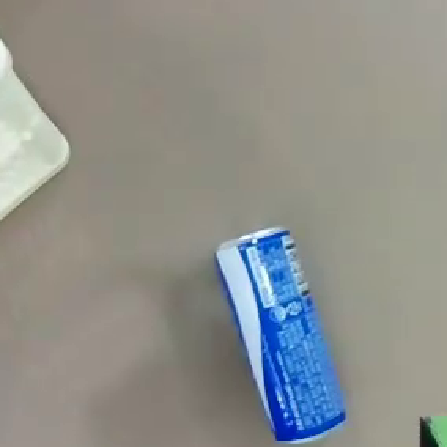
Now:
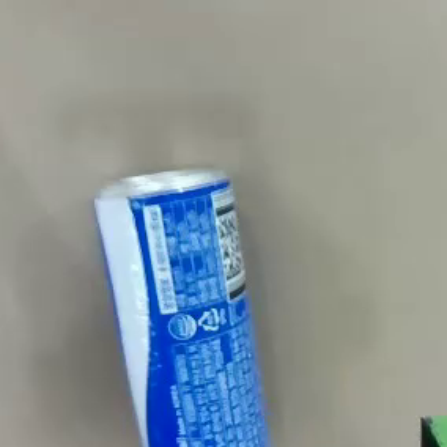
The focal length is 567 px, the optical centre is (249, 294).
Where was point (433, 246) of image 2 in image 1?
[428, 255]
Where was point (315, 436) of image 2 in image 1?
[377, 397]
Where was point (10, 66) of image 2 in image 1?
[146, 182]
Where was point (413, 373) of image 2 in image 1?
[434, 344]
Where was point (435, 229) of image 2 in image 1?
[426, 244]
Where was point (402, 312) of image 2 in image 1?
[417, 302]
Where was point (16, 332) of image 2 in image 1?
[169, 349]
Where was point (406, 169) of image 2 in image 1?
[400, 210]
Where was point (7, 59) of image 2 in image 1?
[143, 177]
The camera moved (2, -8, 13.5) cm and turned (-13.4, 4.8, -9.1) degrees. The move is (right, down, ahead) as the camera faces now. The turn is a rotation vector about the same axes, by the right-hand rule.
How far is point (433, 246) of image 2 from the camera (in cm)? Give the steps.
In image 1: (428, 255)
Lens distortion: too large to triangulate
Depth by eye ≈ 26.3 cm
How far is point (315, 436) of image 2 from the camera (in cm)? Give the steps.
In image 1: (377, 397)
Lens distortion: small
With the camera's turn undone = (377, 397) rotated by (13.4, -4.8, 9.1) degrees = (319, 278)
Disparity in y = 278 - 436 = -158 px
Pixels from centre = 278 - 294 = -16 px
Depth = (focal length * move down - pixels from centre * move ahead) / disparity = (567 * (-8) - (-16) * 13.5) / (-158) = (-4536 - (-216)) / (-158) = -4320 / (-158) = 27.3 cm
